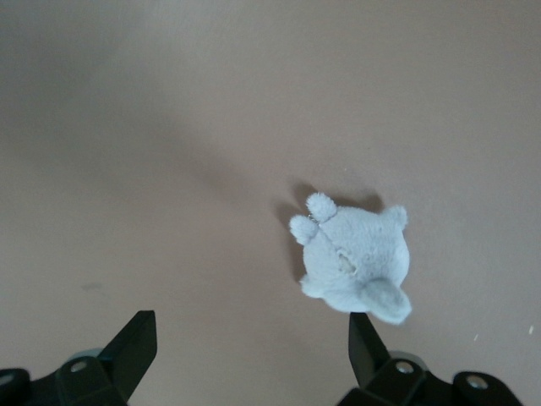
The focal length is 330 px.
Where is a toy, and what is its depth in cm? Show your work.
Position in the image: (356, 254)
Opposite edges: (342, 311), (360, 209)
Span in the image = sqrt((360 - 342)^2 + (311 - 209)^2) = 104 px
Actual span: about 8.9 cm
Depth = focal length * actual span / span in the image = 330 * 8.9 / 104 = 28.2 cm
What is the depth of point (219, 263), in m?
0.33
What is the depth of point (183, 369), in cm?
35.0
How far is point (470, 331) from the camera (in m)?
0.34
